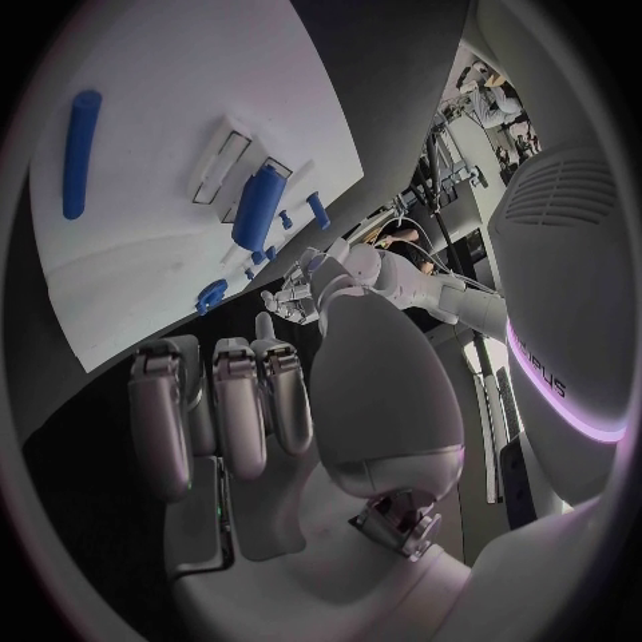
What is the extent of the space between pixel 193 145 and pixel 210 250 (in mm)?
136

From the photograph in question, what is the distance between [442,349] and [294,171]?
8.726ft

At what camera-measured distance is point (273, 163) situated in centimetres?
11.7

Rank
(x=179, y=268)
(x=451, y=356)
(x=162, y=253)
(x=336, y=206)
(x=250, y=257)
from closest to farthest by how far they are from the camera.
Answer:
(x=162, y=253), (x=179, y=268), (x=250, y=257), (x=336, y=206), (x=451, y=356)

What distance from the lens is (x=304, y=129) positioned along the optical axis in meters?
0.125

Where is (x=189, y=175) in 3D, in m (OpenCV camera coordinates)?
(-0.092, -0.084, 0.095)

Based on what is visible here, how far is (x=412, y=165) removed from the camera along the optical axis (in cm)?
36.8

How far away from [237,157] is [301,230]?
0.285m

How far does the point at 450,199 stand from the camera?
1035 millimetres

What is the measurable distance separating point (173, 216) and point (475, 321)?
576 millimetres

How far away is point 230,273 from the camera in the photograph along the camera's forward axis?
309 millimetres

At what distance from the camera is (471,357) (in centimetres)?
161.2

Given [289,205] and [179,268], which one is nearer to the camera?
[179,268]

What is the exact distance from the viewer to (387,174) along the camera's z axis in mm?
354

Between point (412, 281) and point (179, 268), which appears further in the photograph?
point (412, 281)

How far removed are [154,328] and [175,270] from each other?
0.463ft

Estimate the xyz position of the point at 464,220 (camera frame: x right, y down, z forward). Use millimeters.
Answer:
(1149, -623, 1028)

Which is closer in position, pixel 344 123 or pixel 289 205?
pixel 344 123

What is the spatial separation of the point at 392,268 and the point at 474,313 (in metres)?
0.240

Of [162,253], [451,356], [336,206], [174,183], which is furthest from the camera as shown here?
[451,356]

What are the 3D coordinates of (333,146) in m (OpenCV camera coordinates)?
(0.020, -0.159, 0.168)

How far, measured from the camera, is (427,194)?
25.19 inches

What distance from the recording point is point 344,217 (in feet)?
1.610
